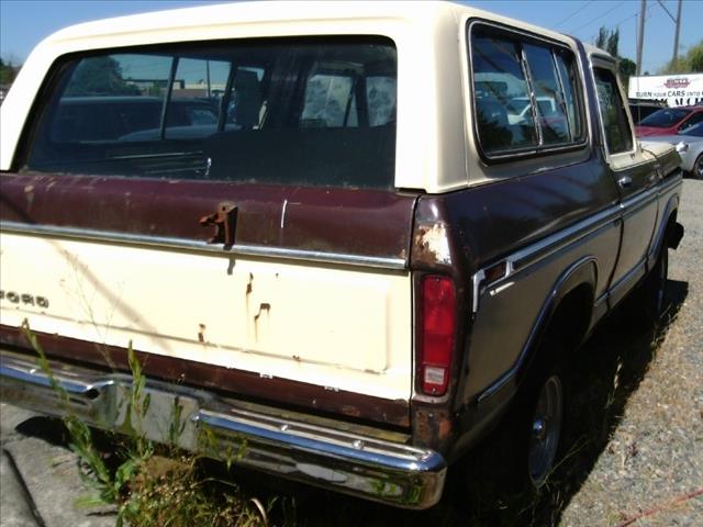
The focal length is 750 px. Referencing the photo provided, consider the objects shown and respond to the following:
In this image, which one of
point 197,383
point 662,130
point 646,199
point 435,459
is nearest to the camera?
point 435,459

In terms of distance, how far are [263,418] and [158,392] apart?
1.36 ft

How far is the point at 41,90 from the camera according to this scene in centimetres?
313

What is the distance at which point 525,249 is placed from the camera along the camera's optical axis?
2607mm

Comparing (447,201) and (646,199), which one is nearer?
(447,201)

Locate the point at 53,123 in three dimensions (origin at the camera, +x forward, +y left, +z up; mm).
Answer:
(3137, 1245, 585)

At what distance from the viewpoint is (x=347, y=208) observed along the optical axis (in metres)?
2.31

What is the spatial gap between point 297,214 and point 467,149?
606mm

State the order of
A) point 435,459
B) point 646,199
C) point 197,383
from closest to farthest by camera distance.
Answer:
point 435,459 < point 197,383 < point 646,199

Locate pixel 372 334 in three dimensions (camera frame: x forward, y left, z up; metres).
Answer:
(2.31, -0.07, -0.22)

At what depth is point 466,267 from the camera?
2186mm

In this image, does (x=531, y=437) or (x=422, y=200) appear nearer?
(x=422, y=200)

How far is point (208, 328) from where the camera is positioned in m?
2.62

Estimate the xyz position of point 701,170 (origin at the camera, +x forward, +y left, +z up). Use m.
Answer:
(15.55, -7.24, 1.92)

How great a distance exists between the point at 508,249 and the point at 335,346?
2.12 ft

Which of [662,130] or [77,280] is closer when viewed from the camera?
[77,280]

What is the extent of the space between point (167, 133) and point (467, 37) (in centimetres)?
134

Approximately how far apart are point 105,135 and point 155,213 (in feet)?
2.59

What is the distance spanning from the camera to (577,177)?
3.35 m

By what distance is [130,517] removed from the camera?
2.79 metres

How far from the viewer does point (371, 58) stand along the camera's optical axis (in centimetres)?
257

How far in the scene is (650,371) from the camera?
464 centimetres

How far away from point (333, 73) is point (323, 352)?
1.04 meters
